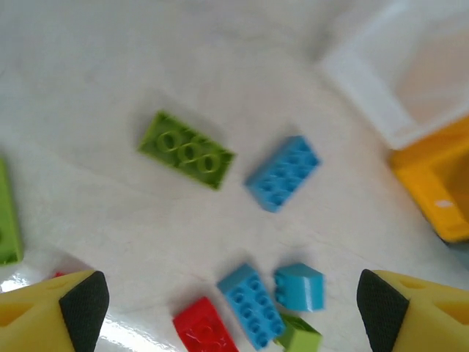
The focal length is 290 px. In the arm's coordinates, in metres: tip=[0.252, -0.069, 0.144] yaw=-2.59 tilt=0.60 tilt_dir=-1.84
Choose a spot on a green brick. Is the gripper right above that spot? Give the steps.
Green brick: at (170, 141)
Where the gripper would land: (150, 215)
Error right in the picture: about 0.011 m
Error up in the picture: about 0.053 m
Picture right, in the arm's axes = (cos(yaw), sin(yaw)) = (cos(-2.59), sin(-2.59)) = (-0.852, -0.524)
Picture up, in the arm's axes = (-sin(yaw), cos(yaw)) = (0.524, -0.852)
Move = error right * picture right + error up * picture up = 0.011 * (-0.852, -0.524) + 0.053 * (0.524, -0.852) = (0.018, -0.051) m
Target = tip + move = (0.252, -0.069) + (0.018, -0.051) = (0.270, -0.120) m
Distance to move = sqrt(0.018^2 + (-0.051)^2) = 0.054 m
Lined up (within 0.02 m)? 0.054 >= 0.02, so no
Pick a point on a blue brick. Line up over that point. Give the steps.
Blue brick: at (243, 289)
Where the gripper would land: (150, 215)
Error right in the picture: about 0.066 m
Error up in the picture: about -0.062 m
Picture right, in the arm's axes = (cos(yaw), sin(yaw)) = (cos(-2.59), sin(-2.59)) = (-0.852, -0.524)
Picture up, in the arm's axes = (-sin(yaw), cos(yaw)) = (0.524, -0.852)
Move = error right * picture right + error up * picture up = 0.066 * (-0.852, -0.524) + (-0.062) * (0.524, -0.852) = (-0.089, 0.018) m
Target = tip + move = (0.252, -0.069) + (-0.089, 0.018) = (0.163, -0.051) m
Distance to move = sqrt((-0.089)^2 + 0.018^2) = 0.091 m
Lined up to begin with (within 0.02 m)? 0.091 >= 0.02, so no
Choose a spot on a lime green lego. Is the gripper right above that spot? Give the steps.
Lime green lego: at (300, 337)
Where the gripper would land: (150, 215)
Error right in the picture: about 0.113 m
Error up in the picture: about -0.108 m
Picture right, in the arm's axes = (cos(yaw), sin(yaw)) = (cos(-2.59), sin(-2.59)) = (-0.852, -0.524)
Picture up, in the arm's axes = (-sin(yaw), cos(yaw)) = (0.524, -0.852)
Move = error right * picture right + error up * picture up = 0.113 * (-0.852, -0.524) + (-0.108) * (0.524, -0.852) = (-0.153, 0.033) m
Target = tip + move = (0.252, -0.069) + (-0.153, 0.033) = (0.099, -0.036) m
Distance to move = sqrt((-0.153)^2 + 0.033^2) = 0.157 m
Lined up (within 0.02 m)? 0.157 >= 0.02, so no
